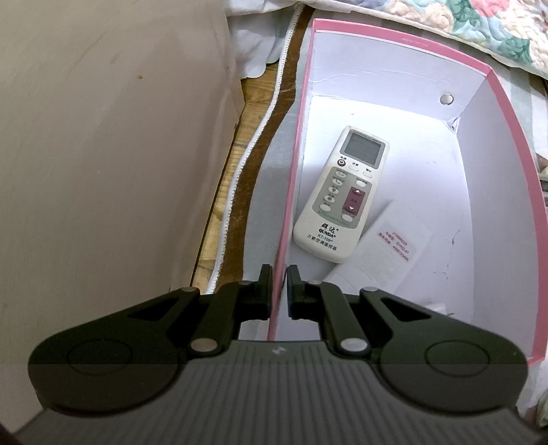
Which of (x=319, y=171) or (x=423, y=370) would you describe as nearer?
(x=423, y=370)

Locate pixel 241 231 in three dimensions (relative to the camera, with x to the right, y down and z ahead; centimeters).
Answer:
(-3.4, 1.0, 25.1)

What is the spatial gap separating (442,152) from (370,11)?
0.190 m

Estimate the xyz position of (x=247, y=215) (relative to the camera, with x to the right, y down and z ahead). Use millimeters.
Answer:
(-29, -6, 255)

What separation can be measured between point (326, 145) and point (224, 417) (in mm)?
258

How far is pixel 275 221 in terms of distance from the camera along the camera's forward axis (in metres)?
0.243

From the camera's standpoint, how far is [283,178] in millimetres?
257

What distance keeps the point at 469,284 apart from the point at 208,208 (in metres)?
0.286

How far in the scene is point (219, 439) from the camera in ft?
0.115

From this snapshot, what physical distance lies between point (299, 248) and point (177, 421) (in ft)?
0.630

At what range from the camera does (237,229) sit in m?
0.253

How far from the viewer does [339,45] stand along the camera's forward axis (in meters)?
0.215

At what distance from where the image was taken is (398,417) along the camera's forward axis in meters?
0.038

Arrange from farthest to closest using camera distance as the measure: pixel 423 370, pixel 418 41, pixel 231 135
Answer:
pixel 231 135
pixel 418 41
pixel 423 370

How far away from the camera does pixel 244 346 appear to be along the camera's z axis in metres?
0.064

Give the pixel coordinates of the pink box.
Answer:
(493, 89)

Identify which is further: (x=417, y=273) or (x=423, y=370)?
(x=417, y=273)

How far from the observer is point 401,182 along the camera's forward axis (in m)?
0.249

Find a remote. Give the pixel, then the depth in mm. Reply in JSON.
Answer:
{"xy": [341, 195], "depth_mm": 228}
